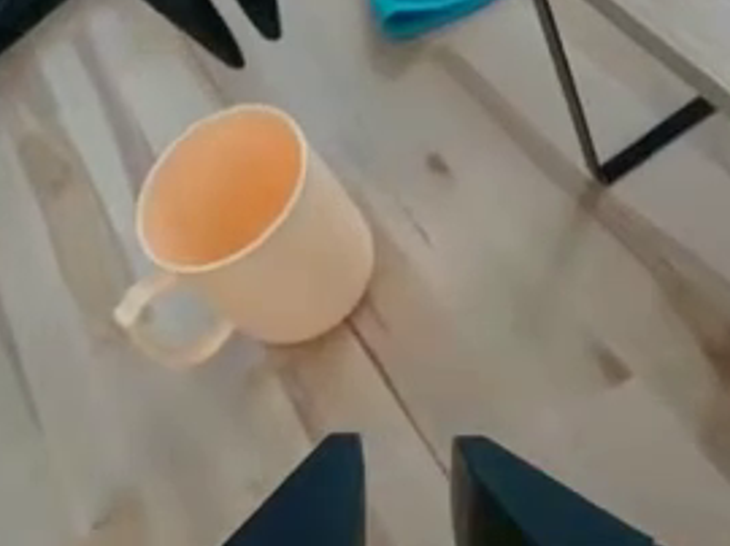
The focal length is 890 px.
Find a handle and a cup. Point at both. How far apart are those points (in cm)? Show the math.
Handle: at (196, 352), depth: about 45.9 cm
Cup: at (244, 171), depth: about 41.8 cm
Difference in the image plane: about 9.2 cm
Depth difference = 45.9 - 41.8 = 4.1 cm
Straight-line distance = sqrt(difference in the image plane^2 + depth difference^2) = sqrt(9.2^2 + 4.1^2) = 10.1 cm
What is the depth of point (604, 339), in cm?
37.1
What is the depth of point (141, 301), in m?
0.39
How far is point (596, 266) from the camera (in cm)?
38.9
